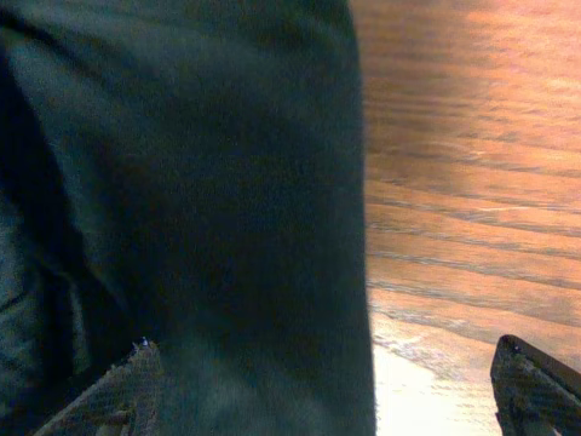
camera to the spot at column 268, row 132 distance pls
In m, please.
About 0.148 meters.

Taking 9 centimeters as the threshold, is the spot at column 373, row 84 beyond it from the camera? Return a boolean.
true

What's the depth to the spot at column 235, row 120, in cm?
Approximately 14.9 centimeters.

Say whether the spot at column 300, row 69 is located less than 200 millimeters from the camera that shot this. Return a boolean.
true

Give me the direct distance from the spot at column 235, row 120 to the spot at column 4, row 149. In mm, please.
Looks like 93 millimeters.

